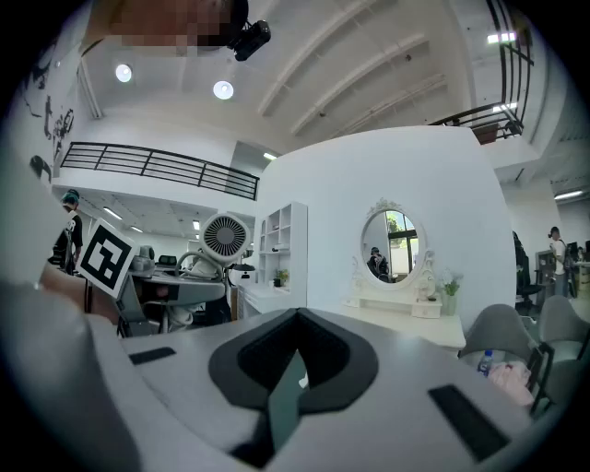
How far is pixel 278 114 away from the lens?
159.80 inches

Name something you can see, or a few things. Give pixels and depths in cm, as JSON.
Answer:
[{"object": "table", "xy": [406, 323], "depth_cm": 58.3}]

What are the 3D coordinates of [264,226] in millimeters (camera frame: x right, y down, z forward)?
(-559, -189, 2351)

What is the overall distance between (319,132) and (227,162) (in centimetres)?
346.9

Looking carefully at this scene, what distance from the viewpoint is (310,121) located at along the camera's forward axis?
159.44 inches

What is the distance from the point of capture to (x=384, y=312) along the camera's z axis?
2.709 feet

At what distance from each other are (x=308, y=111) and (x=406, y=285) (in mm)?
5622

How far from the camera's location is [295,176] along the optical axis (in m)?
2.29

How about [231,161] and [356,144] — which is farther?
[231,161]

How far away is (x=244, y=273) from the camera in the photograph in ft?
8.17

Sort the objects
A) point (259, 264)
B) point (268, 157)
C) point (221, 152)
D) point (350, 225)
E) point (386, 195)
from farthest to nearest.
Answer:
1. point (268, 157)
2. point (221, 152)
3. point (259, 264)
4. point (350, 225)
5. point (386, 195)

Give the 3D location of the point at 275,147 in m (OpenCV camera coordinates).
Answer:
(-0.763, -3.214, 4.423)

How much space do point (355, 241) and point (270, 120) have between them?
229.71 inches

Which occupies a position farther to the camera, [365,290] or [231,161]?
[231,161]

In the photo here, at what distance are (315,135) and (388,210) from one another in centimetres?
511.7

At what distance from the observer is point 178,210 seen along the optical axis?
3.19 m

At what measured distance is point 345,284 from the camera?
124.1cm

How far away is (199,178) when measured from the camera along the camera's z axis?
2975 mm
